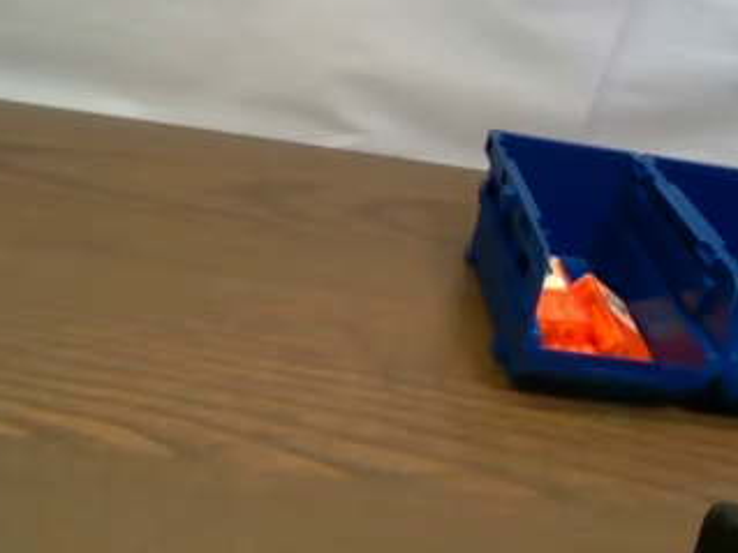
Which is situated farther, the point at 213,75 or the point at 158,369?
the point at 213,75

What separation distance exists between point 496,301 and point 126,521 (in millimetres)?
233

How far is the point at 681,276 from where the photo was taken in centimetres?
40.2

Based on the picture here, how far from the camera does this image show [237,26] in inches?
21.63

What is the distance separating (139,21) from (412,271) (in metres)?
0.282

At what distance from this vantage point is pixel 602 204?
48.6cm

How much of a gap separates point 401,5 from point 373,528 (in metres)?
0.383

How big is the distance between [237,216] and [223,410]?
18.1 cm

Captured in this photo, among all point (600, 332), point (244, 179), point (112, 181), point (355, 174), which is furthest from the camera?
point (355, 174)

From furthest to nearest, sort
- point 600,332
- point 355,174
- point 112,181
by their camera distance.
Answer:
1. point 355,174
2. point 112,181
3. point 600,332

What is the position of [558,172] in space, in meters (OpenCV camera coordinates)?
(0.117, -0.065, 0.476)

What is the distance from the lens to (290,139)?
59.9 cm

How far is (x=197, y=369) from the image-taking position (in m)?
0.360

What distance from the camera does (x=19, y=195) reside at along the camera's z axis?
18.24 inches

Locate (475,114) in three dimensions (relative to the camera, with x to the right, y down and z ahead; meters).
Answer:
(0.082, -0.126, 0.588)

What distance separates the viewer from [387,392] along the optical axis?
37.3 centimetres

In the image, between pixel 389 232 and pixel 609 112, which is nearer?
pixel 389 232

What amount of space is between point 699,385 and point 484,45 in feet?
0.978

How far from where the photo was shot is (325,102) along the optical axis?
22.88 inches

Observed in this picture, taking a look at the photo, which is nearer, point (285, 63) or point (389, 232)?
point (389, 232)

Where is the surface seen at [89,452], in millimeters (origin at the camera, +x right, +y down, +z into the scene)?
(-117, 73, 306)

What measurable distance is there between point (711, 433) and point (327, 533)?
21.3 cm

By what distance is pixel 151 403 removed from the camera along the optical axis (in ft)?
1.103
